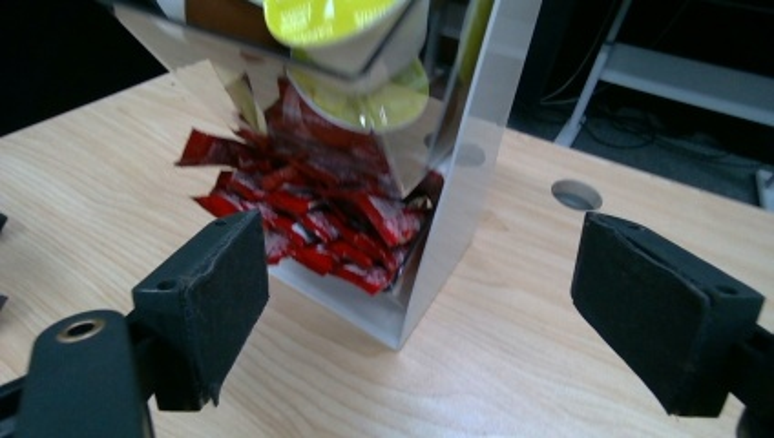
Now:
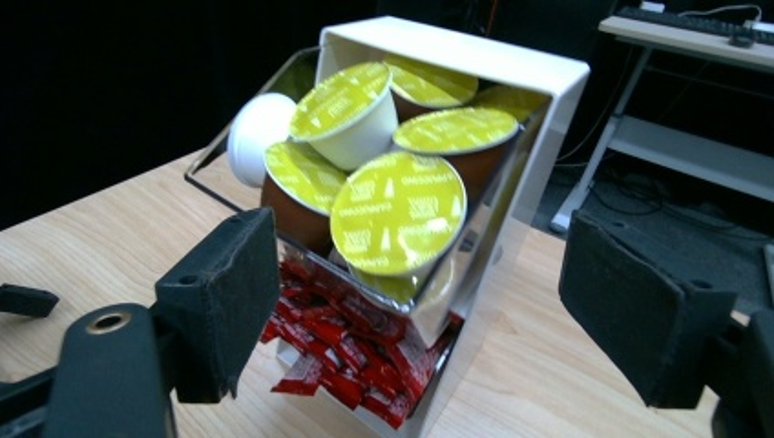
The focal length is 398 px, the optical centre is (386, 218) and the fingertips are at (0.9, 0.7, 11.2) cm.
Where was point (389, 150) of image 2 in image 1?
out of view
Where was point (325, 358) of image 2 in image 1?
[292, 233]
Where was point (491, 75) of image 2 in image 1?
out of view
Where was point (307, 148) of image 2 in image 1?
out of view
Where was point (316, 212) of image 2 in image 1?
[248, 2]
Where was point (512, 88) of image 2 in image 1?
out of view
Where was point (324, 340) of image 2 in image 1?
[289, 213]
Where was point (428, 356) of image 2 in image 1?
[404, 217]
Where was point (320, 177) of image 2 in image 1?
out of view
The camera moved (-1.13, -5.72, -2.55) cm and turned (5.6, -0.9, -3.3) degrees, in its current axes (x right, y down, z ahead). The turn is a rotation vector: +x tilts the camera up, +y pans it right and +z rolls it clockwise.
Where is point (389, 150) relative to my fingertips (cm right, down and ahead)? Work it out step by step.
Same point in image 1: out of view, so can't triangulate
Depth by eye ≈ 18.3 cm
Right of the camera = (x − centre x) × depth / focal length = (389 − 386) × 18.3 / 398 = 0.1 cm
Down from the camera = (y − centre y) × depth / focal length = (150 − 218) × 18.3 / 398 = -3.1 cm
Offset = (right, down, depth) − fingertips = (0.1, -3.1, 18.3) − (0.9, 0.7, 11.2) = (-0.8, -3.8, 7.1) cm
Between the fingers? no
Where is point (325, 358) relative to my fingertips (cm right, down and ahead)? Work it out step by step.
Same point in image 1: (292, 233)
Lens distortion: small
With the camera's turn undone = (292, 233) rotated by (-5.6, 0.9, 3.3) degrees = (296, 267)
Parallax in y = 267 − 358 = -91 px
Pixels from centre = 267 − 218 = 49 px
Depth = (focal length × move down − pixels from centre × move ahead) / parallax = (398 × (-5.72) − 49 × (-2.55)) / (-91) = (-2276.56 − (-124.95)) / (-91) = -2151.61 / (-91) = 23.6 cm
Right of the camera = (x − centre x) × depth / focal length = (325 − 386) × 23.6 / 398 = -3.6 cm
Down from the camera = (y − centre y) × depth / focal length = (358 − 218) × 23.6 / 398 = 8.3 cm
Offset = (right, down, depth) − fingertips = (-3.6, 8.3, 23.6) − (0.9, 0.7, 11.2) = (-4.5, 7.6, 12.4) cm
Between the fingers? no
